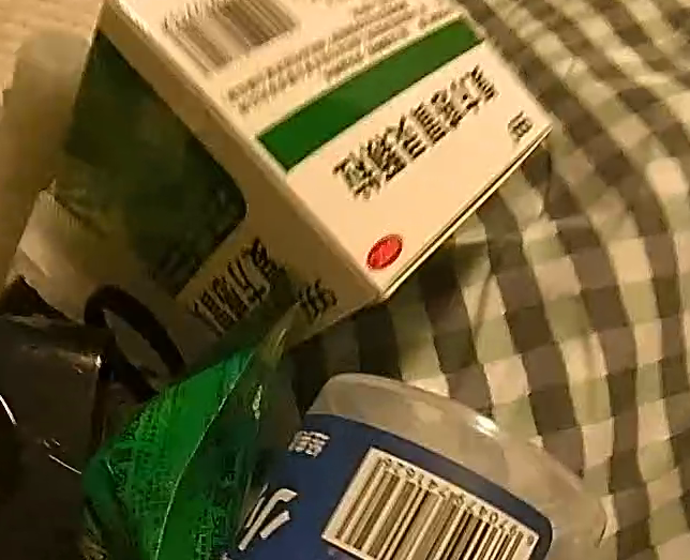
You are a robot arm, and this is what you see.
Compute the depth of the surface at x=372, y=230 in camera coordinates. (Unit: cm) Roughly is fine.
Estimated at 12 centimeters.

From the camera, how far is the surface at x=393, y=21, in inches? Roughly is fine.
Roughly 5 inches from the viewpoint.

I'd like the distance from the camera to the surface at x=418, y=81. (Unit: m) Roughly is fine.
Around 0.13 meters.

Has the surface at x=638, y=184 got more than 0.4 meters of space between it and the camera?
no

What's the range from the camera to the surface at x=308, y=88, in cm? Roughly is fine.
I'd say 12 centimeters.

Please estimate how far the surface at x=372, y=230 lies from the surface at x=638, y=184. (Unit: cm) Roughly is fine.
Around 8 centimeters.

